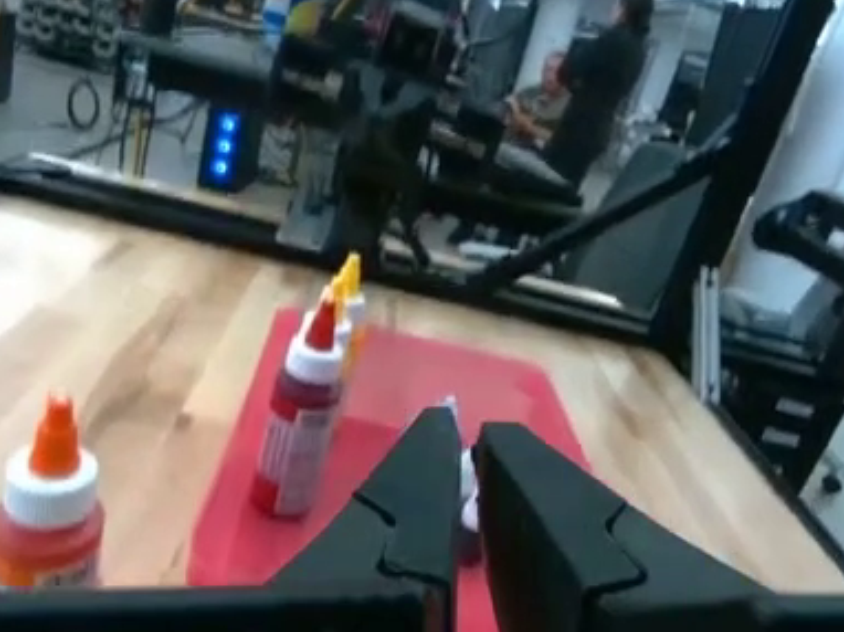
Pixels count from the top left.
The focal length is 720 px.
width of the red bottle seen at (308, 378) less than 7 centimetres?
yes

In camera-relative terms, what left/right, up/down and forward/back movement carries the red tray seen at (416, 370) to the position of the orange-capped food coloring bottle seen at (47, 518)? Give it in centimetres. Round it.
12 centimetres to the left, 3 centimetres down and 28 centimetres back

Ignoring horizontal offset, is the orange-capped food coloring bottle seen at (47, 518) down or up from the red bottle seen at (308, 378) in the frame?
down

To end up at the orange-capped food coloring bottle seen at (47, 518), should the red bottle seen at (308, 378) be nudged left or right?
left

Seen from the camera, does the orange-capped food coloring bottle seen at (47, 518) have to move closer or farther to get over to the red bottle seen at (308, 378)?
farther

